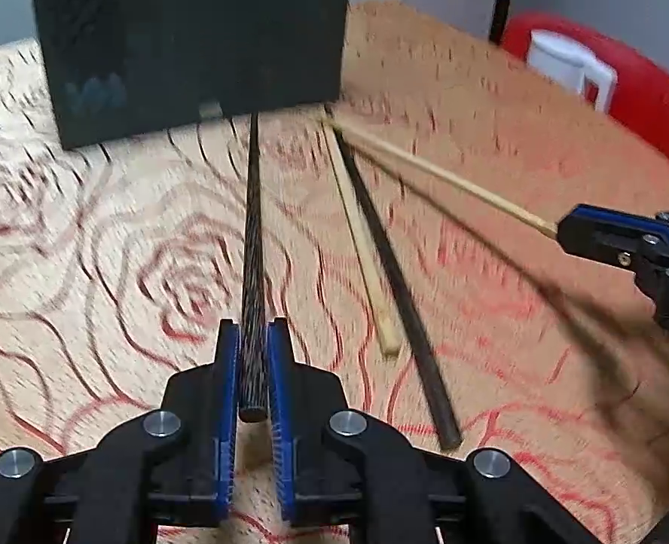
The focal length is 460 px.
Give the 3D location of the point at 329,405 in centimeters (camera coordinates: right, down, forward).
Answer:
(0.0, 2.8, 9.4)

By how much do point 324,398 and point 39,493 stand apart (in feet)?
0.192

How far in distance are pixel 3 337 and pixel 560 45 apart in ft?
2.952

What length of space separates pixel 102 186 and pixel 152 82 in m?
0.076

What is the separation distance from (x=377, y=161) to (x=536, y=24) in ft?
2.596

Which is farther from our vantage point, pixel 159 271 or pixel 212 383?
pixel 159 271

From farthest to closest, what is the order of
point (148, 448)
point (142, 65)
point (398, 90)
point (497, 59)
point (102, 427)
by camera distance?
point (497, 59)
point (398, 90)
point (142, 65)
point (102, 427)
point (148, 448)

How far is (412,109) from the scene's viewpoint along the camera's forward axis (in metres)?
0.353

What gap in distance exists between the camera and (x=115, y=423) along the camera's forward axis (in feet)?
0.485

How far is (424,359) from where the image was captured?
0.188 m

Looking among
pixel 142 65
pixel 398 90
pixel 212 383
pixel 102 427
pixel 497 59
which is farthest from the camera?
pixel 497 59

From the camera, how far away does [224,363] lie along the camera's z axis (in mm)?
100

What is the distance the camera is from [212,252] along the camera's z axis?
216mm

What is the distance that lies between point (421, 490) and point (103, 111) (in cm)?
27.8

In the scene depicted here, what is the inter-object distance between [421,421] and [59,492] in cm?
13.3

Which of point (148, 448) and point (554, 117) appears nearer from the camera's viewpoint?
point (148, 448)

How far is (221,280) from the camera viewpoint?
0.205 meters

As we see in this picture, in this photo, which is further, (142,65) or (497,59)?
(497,59)

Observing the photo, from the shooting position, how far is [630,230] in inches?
6.54

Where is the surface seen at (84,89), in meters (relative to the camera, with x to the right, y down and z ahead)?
(-0.149, -0.110, 0.237)

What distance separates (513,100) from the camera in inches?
15.90

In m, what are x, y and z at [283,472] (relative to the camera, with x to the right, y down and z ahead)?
(-0.008, 0.035, 0.076)

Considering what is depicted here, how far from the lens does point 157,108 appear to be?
271 mm
